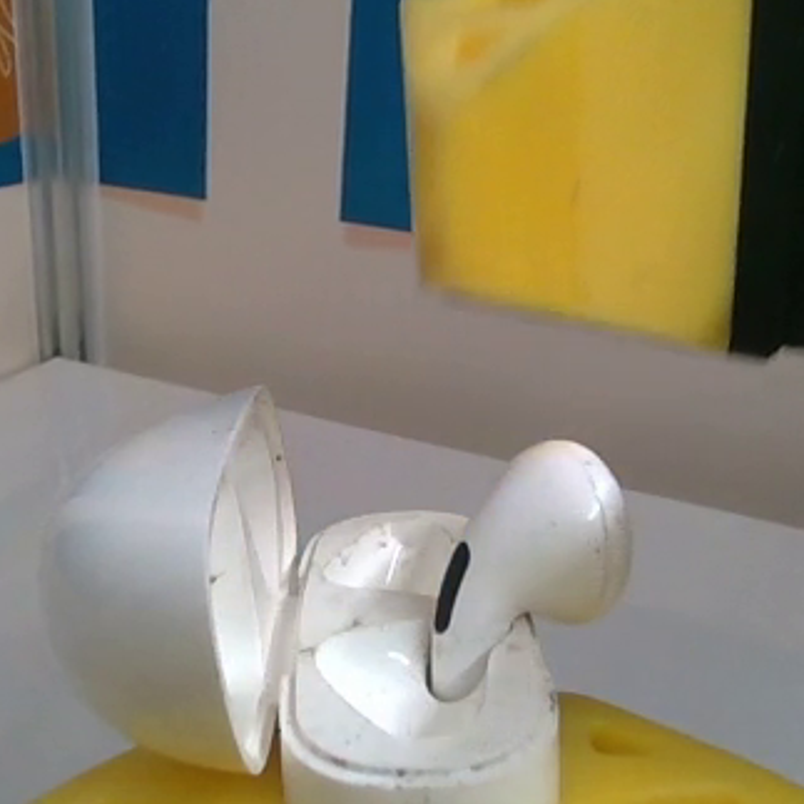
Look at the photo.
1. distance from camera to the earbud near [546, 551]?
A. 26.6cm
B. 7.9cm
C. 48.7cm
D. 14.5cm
B
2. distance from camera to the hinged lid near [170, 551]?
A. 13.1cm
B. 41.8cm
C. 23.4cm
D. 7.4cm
D
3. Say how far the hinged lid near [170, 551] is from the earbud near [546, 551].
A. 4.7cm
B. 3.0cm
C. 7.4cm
B
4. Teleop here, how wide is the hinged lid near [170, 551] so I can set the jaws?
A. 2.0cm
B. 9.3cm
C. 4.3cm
A
